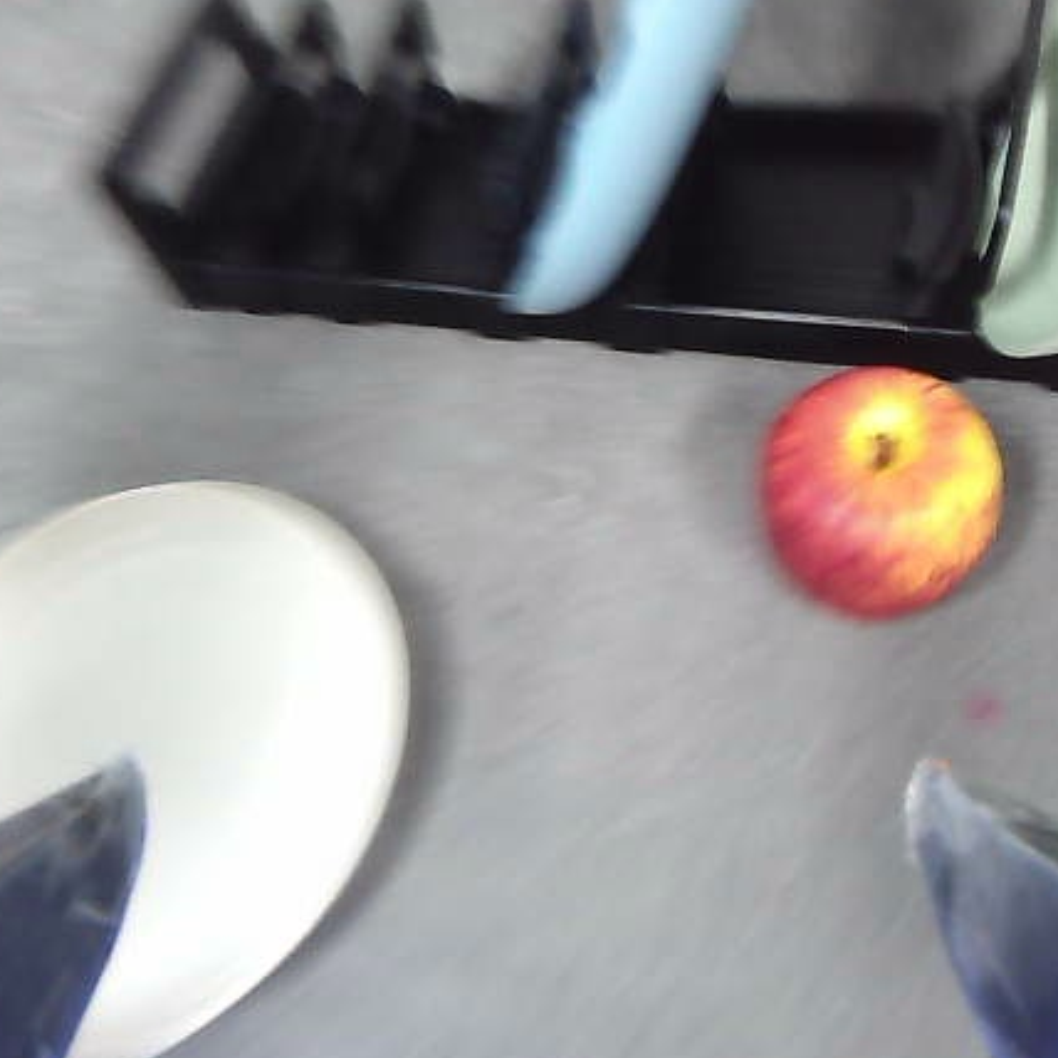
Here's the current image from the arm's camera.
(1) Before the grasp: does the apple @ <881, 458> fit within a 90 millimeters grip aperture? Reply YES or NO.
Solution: YES
